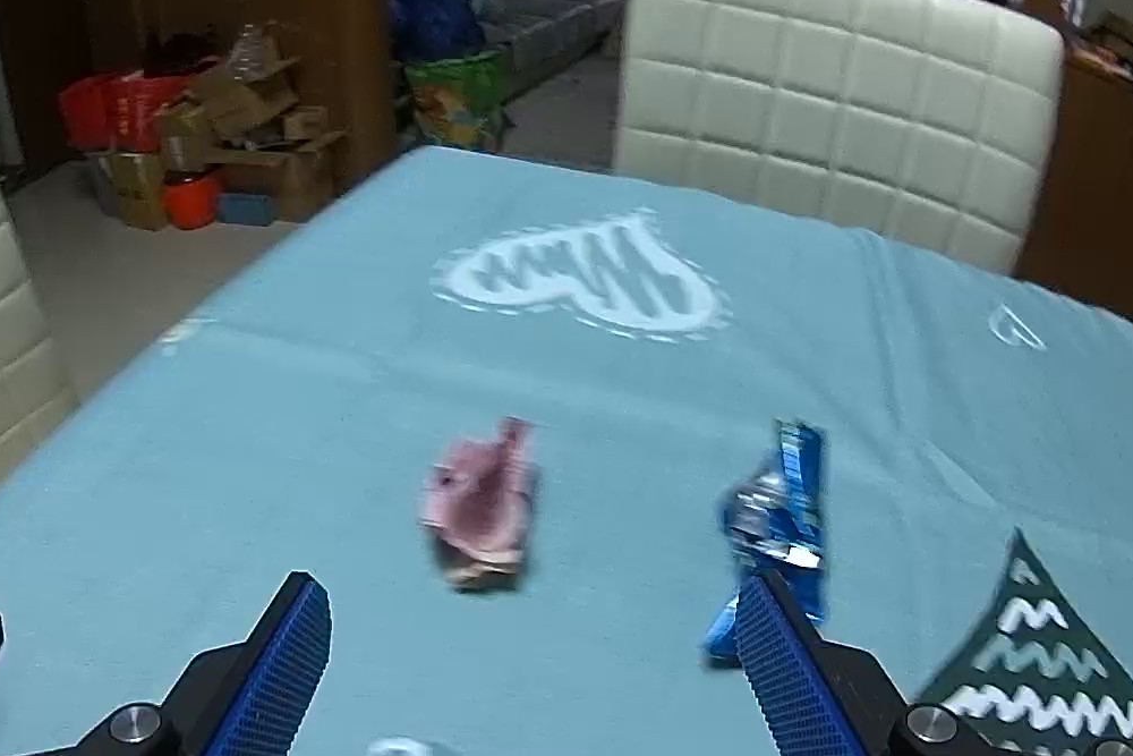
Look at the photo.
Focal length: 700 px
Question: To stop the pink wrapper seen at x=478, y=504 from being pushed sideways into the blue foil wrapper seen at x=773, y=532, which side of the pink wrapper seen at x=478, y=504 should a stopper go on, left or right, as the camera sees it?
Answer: right

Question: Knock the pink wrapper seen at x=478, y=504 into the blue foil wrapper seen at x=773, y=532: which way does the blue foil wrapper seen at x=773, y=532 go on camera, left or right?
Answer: right

